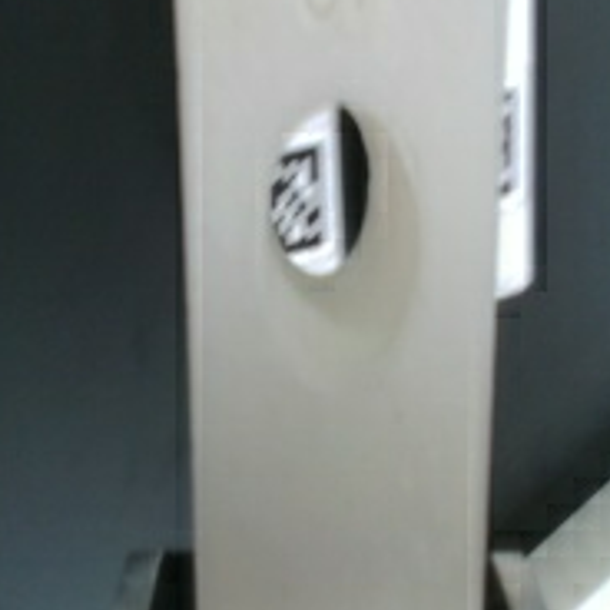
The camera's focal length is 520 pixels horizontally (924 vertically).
[request] Need to know the nearer one: the spot at <48, 207> or the spot at <585, 58>.
[reply] spot at <48, 207>
[request] how far is it the spot at <134, 44> to the spot at <48, 207>
In cm, please. Just the number.
[reply] 4.5
[request] How much distance separates the camera from the spot at <522, 107>? In cm, please. Just the number.
[reply] 21.0
[request] Distance of the spot at <114, 137> relative to the spot at <585, 58>? In cm, please. Just the number.
[reply] 18.3
